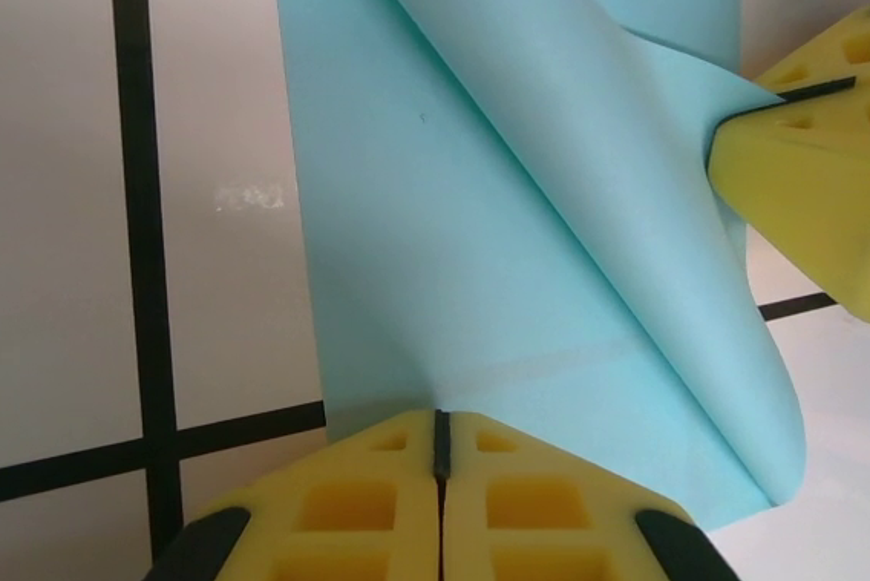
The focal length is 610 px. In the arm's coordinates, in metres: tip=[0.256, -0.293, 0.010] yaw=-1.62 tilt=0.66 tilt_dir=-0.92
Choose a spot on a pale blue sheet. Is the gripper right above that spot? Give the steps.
Pale blue sheet: at (478, 259)
Spot straight below the gripper: (432, 435)
Error right in the picture ~ 0.009 m
Error up in the picture ~ 0.027 m
Picture right, in the arm's axes = (cos(yaw), sin(yaw)) = (cos(-1.62), sin(-1.62)) = (-0.049, -0.999)
Picture up, in the arm's axes = (-sin(yaw), cos(yaw)) = (0.999, -0.049)
Move = error right * picture right + error up * picture up = 0.009 * (-0.049, -0.999) + 0.027 * (0.999, -0.049) = (0.027, -0.010) m
New position = tip + move = (0.256, -0.293) + (0.027, -0.010) = (0.283, -0.303) m
Distance to move = sqrt(0.027**2 + (-0.010)**2) = 0.029 m
Lined up (within 0.02 m)? 0.029 >= 0.02, so no
